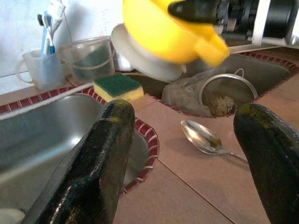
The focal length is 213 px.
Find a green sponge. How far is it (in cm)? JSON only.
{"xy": [118, 87], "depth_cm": 42.3}
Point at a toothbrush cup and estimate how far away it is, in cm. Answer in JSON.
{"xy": [42, 68], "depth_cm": 45.0}
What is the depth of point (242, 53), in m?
0.705
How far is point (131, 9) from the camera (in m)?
0.199
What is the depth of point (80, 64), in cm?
45.6
